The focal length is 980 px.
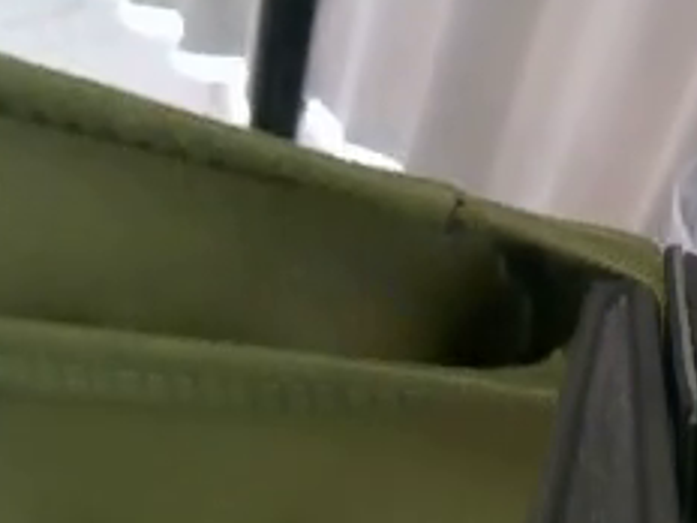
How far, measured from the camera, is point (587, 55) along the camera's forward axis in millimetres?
1360

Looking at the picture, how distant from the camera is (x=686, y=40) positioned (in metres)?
1.23

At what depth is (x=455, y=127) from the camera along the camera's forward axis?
5.128 feet

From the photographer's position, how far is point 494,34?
57.26 inches

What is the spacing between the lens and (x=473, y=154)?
159.1 centimetres

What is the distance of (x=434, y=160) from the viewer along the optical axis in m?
1.60

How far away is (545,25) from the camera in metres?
1.40

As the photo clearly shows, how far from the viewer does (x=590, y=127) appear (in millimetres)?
1404

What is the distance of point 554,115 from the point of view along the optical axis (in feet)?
4.77
